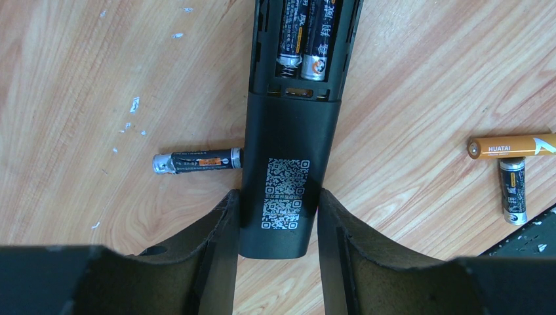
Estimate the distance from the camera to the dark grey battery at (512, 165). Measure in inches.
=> I'd say 5.4 inches.
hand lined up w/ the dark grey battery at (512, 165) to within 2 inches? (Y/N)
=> N
